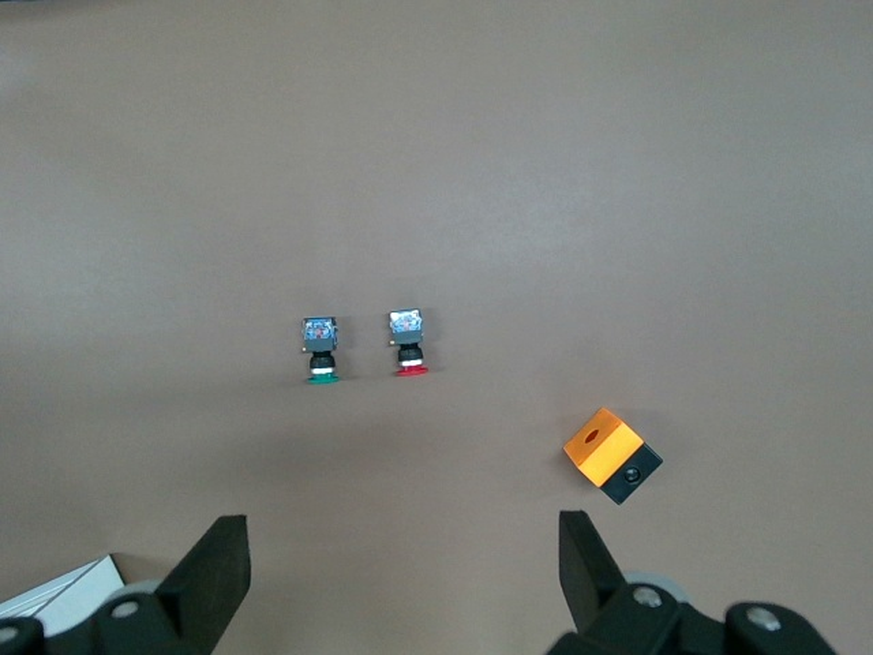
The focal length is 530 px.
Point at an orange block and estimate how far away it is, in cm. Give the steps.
Position in the image: (604, 444)
Opposite edges: (580, 469), (625, 423)
Size in the image = sqrt((625 - 580)^2 + (469 - 423)^2) = 64 px
Actual size: about 7.1 cm
Depth = focal length * actual size / size in the image = 530 * 7.1 / 64 = 58.8 cm
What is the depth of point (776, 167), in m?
0.62
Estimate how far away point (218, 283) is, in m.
0.64
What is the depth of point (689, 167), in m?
0.62
